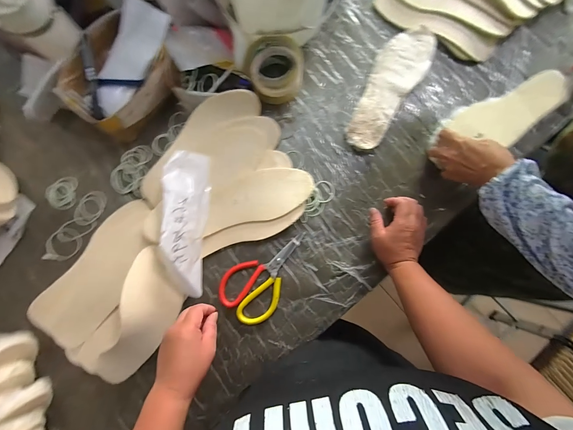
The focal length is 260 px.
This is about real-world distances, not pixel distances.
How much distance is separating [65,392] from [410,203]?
0.699 metres

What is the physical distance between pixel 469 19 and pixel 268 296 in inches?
26.17

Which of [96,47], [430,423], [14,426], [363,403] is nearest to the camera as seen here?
[430,423]

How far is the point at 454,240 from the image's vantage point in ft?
2.128

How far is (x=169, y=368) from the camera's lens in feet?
1.126

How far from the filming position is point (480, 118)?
492 millimetres

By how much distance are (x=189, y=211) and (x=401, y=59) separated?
0.495 metres

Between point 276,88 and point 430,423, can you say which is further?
point 276,88

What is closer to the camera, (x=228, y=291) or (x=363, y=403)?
(x=363, y=403)

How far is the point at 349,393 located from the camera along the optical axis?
0.742 ft

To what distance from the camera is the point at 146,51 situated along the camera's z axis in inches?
18.33

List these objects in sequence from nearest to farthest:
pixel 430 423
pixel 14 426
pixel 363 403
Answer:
1. pixel 430 423
2. pixel 363 403
3. pixel 14 426

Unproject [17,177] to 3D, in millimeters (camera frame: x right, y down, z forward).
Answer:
(-532, -73, 518)

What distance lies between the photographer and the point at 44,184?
52.8 cm

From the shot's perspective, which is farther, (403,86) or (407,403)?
(403,86)

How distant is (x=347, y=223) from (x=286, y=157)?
0.175 m

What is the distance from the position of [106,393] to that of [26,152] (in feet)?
1.596

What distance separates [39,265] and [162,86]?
0.411 metres

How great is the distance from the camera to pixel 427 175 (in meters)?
0.513

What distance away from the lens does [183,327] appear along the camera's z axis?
0.359m

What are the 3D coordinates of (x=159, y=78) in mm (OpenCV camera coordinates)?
(-227, -243, 468)

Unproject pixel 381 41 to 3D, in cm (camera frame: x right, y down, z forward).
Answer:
(19.6, -35.5, 53.8)

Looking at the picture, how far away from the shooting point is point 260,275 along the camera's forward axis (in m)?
0.493
